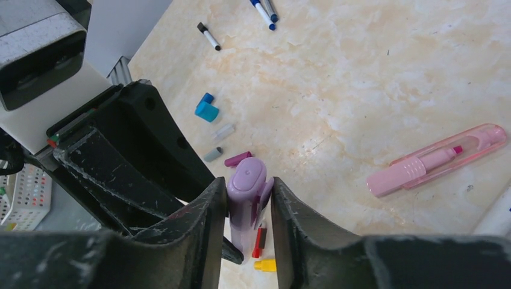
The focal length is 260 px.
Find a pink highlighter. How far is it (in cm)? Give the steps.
Position in the image: (430, 162)
Opposite edges: (430, 145), (443, 175)
Apparent size = sqrt((443 - 430)^2 + (175 - 145)^2) = 33 px
Actual size: about 2.7 cm
Distance from the camera = focal length * actual size / apparent size = 260 * 2.7 / 33 = 21.3 cm
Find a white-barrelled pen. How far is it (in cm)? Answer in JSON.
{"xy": [203, 29], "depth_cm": 51.2}
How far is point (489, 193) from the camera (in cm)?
19.9
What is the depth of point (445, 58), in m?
0.246
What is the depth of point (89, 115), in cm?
14.1
